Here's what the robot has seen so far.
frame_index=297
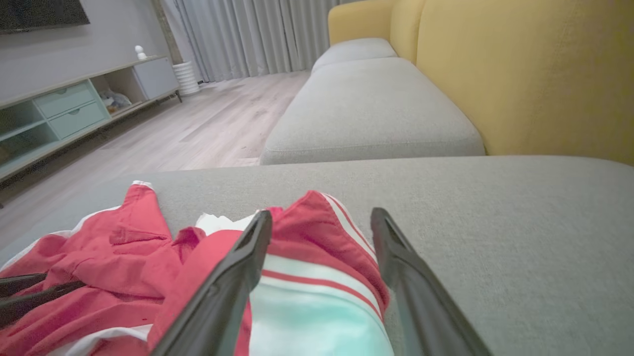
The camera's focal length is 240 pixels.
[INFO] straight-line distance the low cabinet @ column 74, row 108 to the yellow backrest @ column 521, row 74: 2570 mm
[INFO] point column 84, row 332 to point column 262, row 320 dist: 204 mm
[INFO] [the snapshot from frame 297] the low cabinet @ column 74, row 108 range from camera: 1729 mm
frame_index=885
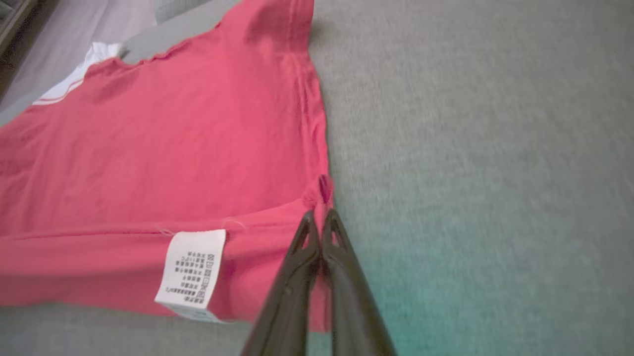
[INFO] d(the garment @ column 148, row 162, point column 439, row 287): 221 mm
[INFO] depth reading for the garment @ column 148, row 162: 194 mm
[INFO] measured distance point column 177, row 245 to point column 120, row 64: 238 mm
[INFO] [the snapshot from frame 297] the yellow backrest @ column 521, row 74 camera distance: 467 mm
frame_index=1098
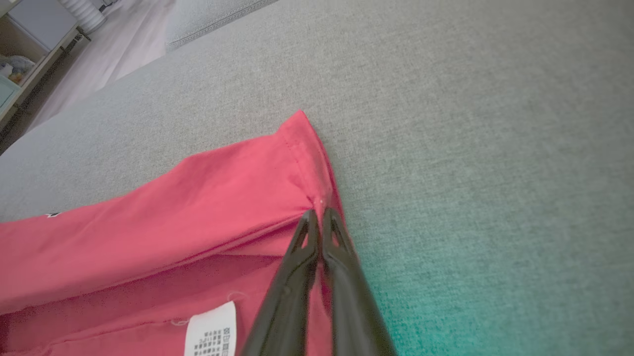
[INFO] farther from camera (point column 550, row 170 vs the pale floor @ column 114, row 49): the pale floor @ column 114, row 49
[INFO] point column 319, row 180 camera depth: 130 mm
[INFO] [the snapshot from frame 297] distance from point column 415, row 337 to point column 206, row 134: 2012 mm
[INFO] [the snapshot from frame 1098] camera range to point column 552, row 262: 95 mm
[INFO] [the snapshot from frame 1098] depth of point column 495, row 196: 112 mm
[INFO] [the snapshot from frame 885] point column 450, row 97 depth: 147 mm
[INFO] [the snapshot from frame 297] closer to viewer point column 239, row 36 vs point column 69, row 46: point column 69, row 46
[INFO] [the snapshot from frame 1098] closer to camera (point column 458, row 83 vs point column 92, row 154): point column 458, row 83
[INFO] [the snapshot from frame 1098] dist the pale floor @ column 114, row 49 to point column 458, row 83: 2541 mm
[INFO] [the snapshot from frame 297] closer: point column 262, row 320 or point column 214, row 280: point column 214, row 280
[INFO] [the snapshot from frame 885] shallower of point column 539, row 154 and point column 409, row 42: point column 539, row 154
